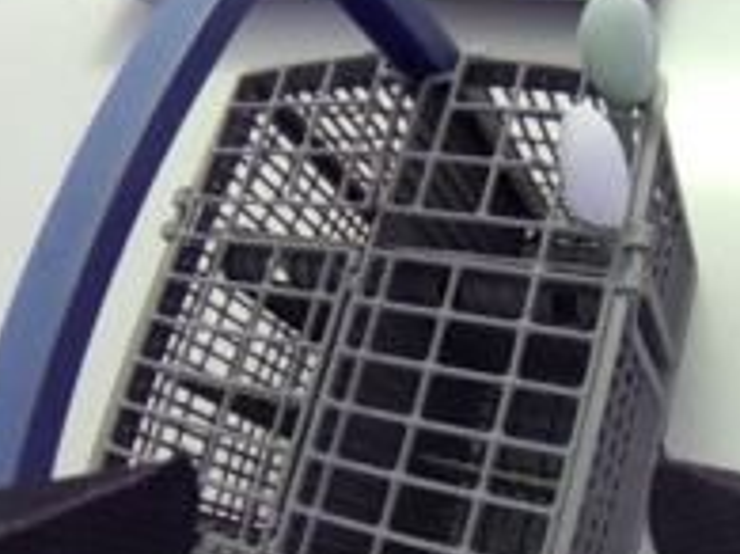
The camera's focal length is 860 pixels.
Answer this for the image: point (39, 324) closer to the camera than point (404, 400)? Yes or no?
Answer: yes
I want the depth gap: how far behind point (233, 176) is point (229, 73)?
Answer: My estimate is 18.8 centimeters.
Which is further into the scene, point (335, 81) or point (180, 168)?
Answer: That would be point (180, 168).
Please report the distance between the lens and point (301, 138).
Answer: Its depth is about 28.0 centimeters.
